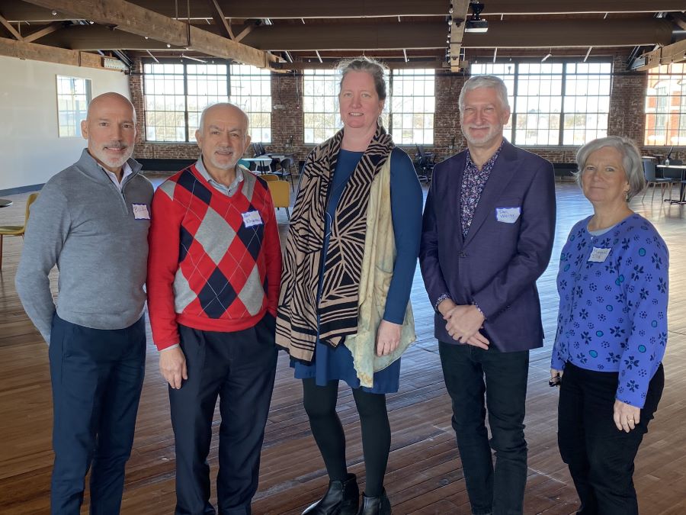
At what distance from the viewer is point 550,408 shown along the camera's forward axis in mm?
3613

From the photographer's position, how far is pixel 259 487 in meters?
2.73

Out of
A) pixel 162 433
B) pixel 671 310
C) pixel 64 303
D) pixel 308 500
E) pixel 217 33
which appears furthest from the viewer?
pixel 217 33

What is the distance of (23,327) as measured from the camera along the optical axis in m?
5.09

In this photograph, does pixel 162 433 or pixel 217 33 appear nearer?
pixel 162 433

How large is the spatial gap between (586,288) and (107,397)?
158 cm

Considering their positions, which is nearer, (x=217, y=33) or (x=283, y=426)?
(x=283, y=426)

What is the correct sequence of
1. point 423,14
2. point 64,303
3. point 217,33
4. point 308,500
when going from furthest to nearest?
point 217,33
point 423,14
point 308,500
point 64,303

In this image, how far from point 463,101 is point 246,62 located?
14.6 m

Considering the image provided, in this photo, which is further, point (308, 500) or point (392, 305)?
point (308, 500)

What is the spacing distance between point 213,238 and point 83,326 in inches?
18.9

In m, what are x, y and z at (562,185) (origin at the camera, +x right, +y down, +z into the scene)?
(6.25, -2.04, 18.38)

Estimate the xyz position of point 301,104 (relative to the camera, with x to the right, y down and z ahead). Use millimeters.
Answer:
(-1329, -4876, 20625)

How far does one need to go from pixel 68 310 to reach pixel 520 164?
149 cm

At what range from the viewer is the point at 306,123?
20672 mm

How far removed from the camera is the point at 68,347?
199cm

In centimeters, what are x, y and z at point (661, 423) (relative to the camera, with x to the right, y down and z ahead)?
(167, 87, 338)

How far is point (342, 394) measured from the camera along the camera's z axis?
378cm

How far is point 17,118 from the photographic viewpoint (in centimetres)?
1548

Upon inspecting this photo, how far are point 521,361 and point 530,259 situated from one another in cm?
34

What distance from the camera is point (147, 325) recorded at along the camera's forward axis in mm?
5219

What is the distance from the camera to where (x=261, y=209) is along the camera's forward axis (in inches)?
87.6

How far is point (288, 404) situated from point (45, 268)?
76.2 inches
